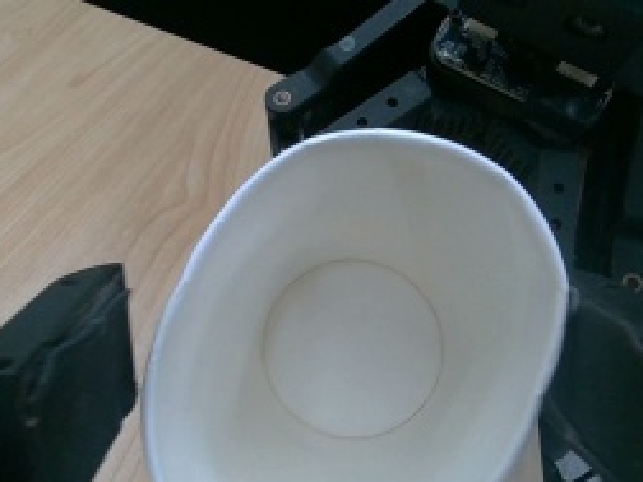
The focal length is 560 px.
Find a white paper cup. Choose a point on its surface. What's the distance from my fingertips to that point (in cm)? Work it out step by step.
Where the fingertips would meet: at (348, 316), depth ≈ 11.2 cm
White paper cup: at (355, 348), depth ≈ 12.3 cm
Ahead = object depth − fingertip depth = 12.3 − 11.2 = 1.1 cm
Right of the fingertips ≈ 0.3 cm
Down from the fingertips ≈ 0.7 cm
Total distance = √(ahead² + right² + down²) = √(1.1² + 0.3² + 0.7²) = 1.3 cm
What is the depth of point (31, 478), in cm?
7.3
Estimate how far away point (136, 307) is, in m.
0.273
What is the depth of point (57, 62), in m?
0.383
